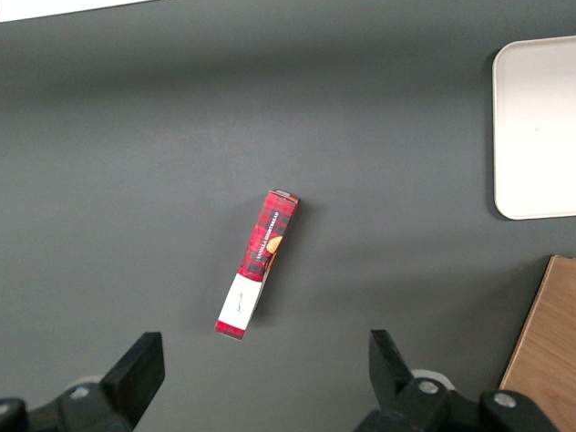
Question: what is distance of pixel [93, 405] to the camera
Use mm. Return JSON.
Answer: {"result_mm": 93}

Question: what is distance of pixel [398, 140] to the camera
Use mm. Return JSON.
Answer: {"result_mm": 529}

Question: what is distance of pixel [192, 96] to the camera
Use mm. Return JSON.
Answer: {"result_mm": 536}

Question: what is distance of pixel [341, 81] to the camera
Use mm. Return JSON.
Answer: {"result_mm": 523}

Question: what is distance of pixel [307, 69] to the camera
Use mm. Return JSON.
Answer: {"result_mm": 523}

